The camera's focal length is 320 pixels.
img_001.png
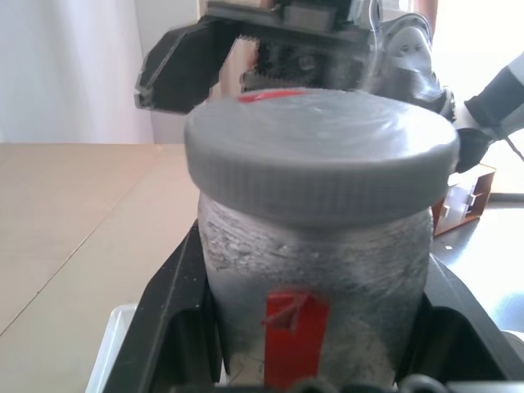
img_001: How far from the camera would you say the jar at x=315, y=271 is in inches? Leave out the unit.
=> 2.2
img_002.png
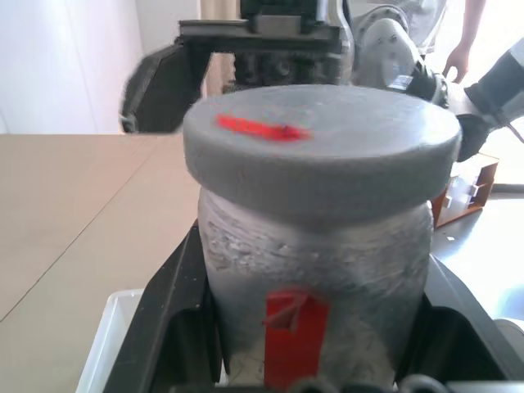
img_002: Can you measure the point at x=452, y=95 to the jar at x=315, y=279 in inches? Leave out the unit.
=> 12.8
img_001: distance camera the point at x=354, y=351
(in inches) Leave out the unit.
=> 2.4
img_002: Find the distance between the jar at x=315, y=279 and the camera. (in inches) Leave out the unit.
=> 2.2
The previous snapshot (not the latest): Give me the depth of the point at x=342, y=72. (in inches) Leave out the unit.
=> 5.2
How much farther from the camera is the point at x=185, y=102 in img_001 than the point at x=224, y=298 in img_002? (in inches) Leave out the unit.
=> 2.2
